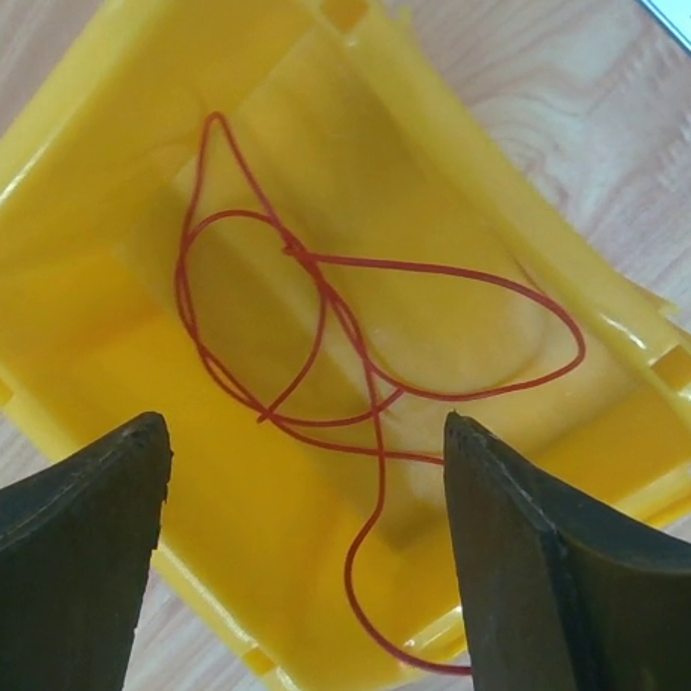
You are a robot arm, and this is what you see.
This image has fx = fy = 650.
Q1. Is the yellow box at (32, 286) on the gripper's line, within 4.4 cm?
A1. no

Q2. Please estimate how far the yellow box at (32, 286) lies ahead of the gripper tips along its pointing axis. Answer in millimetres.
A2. 40 mm

